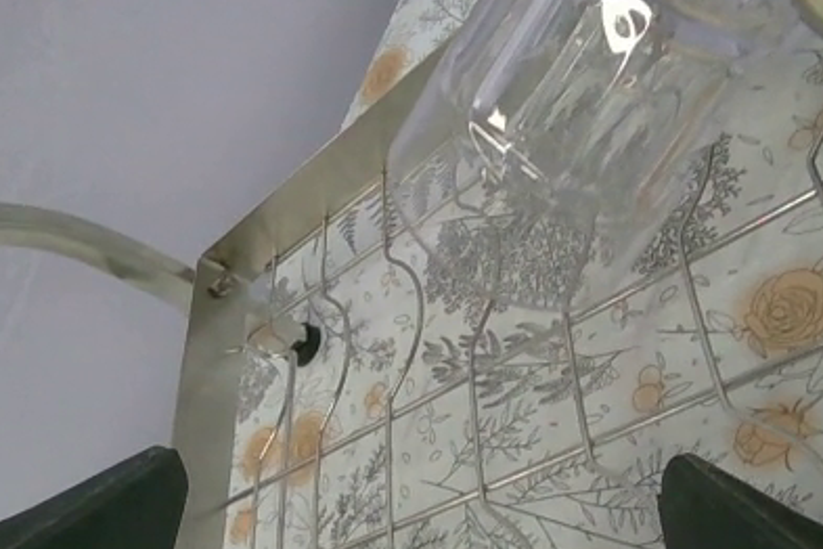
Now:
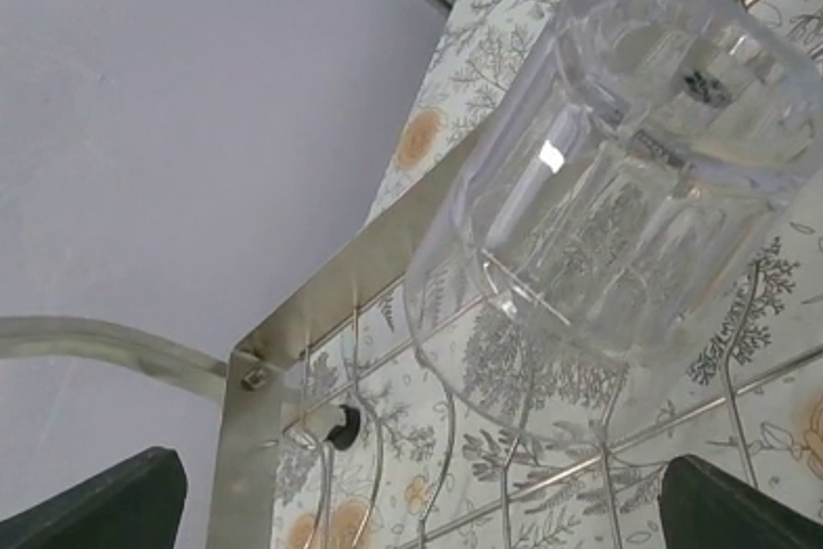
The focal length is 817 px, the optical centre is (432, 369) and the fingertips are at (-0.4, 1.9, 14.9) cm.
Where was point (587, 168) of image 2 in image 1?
[572, 31]
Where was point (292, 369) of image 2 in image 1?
[256, 281]
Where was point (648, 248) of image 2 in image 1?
[624, 109]
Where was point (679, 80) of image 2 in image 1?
out of view
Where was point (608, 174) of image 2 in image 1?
[592, 34]
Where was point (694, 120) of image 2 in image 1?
out of view
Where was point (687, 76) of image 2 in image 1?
out of view
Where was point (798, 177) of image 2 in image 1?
[757, 47]
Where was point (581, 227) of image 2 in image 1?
[564, 88]
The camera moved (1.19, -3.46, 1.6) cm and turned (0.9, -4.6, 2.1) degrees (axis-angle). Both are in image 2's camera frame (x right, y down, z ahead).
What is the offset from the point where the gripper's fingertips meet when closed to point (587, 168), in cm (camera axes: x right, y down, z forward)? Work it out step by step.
Match in image 1: (572, 31)
Lens distortion: small
Without the rotation = (572, 31) rotated by (-0.9, 4.6, -2.1) degrees = (627, 34)
Shift in y = 34 - 168 = -134 px
Pixels from centre = 34 - 369 = -335 px
Depth = (focal length * move down - pixels from centre * move ahead) / shift = (817 * (-3.46) - (-335) * 1.6) / (-134) = (-2826.82 - (-536)) / (-134) = -2290.82 / (-134) = 17.1 cm
Right of the camera = (x - centre x) * depth / focal length = (587 - 432) * 17.1 / 817 = 3.2 cm
Down from the camera = (y - centre y) * depth / focal length = (168 - 369) * 17.1 / 817 = -4.2 cm
From the fingertips = (right, down, depth) - fingertips = (3.2, -4.2, 17.1) - (-0.4, 1.9, 14.9) = (3.6, -6.1, 2.2) cm
Between the fingers? no
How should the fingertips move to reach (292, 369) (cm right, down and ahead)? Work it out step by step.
Match in image 1: (256, 281)
Lens distortion: small
Without the rotation = (256, 281) rotated by (-0.9, 4.6, -2.1) degrees = (321, 300)
Shift in y = 300 - 369 = -69 px
Pixels from centre = 300 - 369 = -69 px
Depth = (focal length * move down - pixels from centre * move ahead) / shift = (817 * (-3.46) - (-69) * 1.6) / (-69) = (-2826.82 - (-110.4)) / (-69) = -2716.42 / (-69) = 39.4 cm
Right of the camera = (x - centre x) * depth / focal length = (292 - 432) * 39.4 / 817 = -6.8 cm
Down from the camera = (y - centre y) * depth / focal length = (369 - 369) * 39.4 / 817 = 0.0 cm
From the fingertips = (right, down, depth) - fingertips = (-6.8, 0.0, 39.4) - (-0.4, 1.9, 14.9) = (-6.4, -1.9, 24.5) cm
Between the fingers? no
